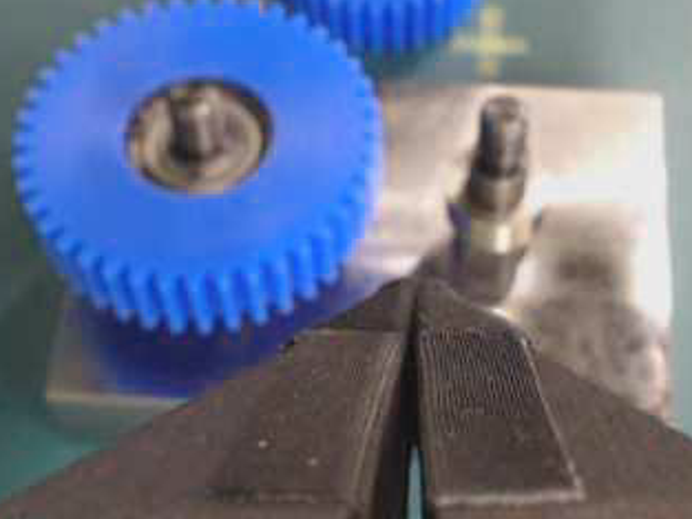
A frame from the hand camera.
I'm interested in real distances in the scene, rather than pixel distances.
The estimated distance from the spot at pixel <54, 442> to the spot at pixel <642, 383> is 0.146 m.
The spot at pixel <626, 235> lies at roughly 0.358 m from the camera.
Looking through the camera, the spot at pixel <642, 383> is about 0.338 m away.
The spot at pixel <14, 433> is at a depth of 0.357 m.
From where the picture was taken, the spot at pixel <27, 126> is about 0.331 m away.
